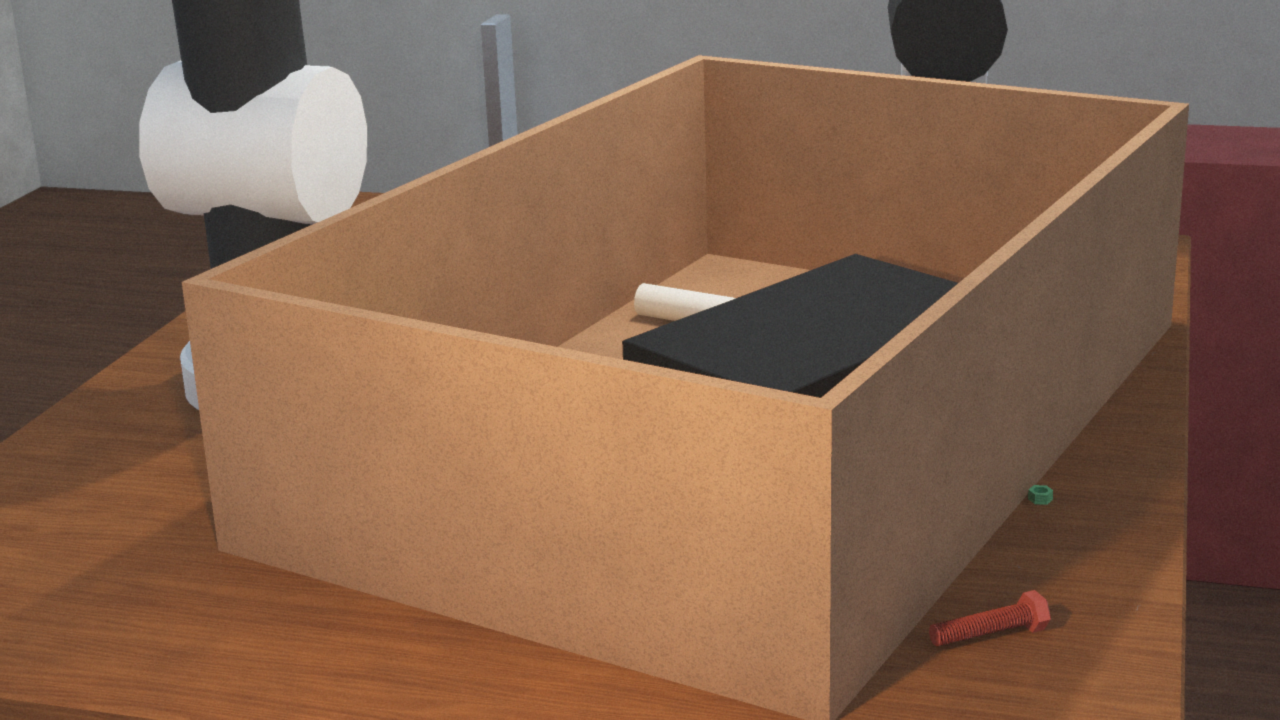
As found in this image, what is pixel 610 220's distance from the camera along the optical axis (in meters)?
1.405

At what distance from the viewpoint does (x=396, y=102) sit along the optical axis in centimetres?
463.5

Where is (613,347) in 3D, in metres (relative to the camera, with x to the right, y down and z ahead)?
(-0.020, -0.009, 1.364)

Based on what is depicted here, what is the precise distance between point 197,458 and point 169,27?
374.6cm

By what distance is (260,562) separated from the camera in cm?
107.7

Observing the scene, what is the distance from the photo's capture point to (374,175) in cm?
472.9

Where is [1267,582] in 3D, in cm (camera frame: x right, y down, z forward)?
(94.9, 33.7, 277.6)

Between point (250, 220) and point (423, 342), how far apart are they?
1.090ft

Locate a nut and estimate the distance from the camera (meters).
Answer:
(1040, 494), 1.110 meters

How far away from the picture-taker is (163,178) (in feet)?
4.039

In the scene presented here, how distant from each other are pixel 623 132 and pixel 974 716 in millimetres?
631

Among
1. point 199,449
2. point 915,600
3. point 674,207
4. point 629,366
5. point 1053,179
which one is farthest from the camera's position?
point 674,207

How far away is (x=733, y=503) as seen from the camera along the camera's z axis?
34.78 inches

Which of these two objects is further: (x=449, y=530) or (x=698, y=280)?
(x=698, y=280)

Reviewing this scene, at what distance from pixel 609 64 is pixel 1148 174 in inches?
129.10

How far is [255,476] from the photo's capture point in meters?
1.054

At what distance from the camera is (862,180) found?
1454 millimetres

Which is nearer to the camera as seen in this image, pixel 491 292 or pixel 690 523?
pixel 690 523
